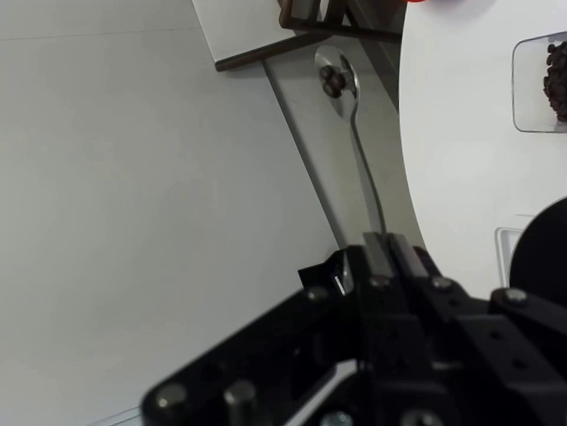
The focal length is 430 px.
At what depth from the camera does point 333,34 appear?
161.3 centimetres

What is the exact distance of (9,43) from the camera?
1391 mm

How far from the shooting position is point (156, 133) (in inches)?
57.47

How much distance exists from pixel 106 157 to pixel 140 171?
107mm

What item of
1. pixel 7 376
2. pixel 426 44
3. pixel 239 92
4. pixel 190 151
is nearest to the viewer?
pixel 426 44

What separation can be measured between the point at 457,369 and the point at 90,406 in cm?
120.2

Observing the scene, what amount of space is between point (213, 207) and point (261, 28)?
0.71m

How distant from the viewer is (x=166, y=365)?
1182mm

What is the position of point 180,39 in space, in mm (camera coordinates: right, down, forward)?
(-387, -651, 1652)

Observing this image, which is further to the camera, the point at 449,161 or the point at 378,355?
the point at 449,161

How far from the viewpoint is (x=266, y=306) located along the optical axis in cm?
133.5

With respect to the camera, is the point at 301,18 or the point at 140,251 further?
the point at 301,18

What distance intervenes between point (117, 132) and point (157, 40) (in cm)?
42.9

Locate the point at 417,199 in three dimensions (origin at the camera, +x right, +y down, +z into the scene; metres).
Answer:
(0.230, -0.024, 0.731)

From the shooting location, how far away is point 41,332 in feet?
3.67

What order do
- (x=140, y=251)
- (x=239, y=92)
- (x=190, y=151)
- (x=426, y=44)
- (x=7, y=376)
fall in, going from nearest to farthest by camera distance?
(x=426, y=44), (x=7, y=376), (x=140, y=251), (x=190, y=151), (x=239, y=92)

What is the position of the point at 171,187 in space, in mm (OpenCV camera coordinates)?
(-356, -82, 1401)

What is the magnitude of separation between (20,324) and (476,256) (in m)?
1.08

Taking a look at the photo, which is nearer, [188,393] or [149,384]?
[188,393]

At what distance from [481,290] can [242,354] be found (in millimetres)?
628

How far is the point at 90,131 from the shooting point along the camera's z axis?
4.522 feet

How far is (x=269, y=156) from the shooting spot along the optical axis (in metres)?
1.58

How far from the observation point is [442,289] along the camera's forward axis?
0.12 meters
